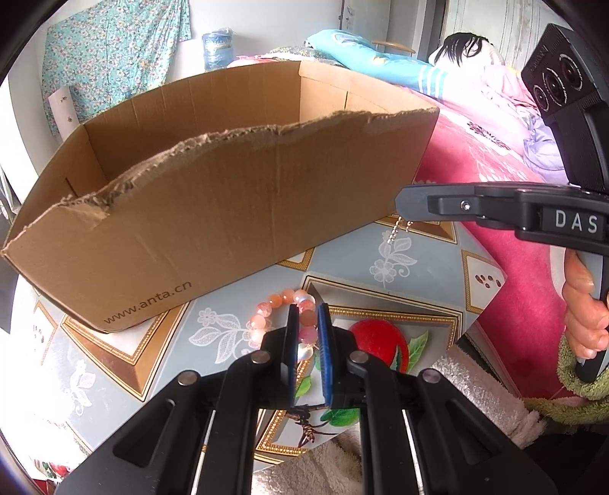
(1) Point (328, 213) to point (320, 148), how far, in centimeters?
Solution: 5.6 centimeters
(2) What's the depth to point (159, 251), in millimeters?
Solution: 105 millimeters
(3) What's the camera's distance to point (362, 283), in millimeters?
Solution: 170 millimeters
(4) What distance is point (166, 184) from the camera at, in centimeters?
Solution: 8.1 centimeters
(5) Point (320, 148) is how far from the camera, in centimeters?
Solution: 11.0 centimeters
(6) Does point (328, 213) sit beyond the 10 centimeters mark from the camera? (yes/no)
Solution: yes
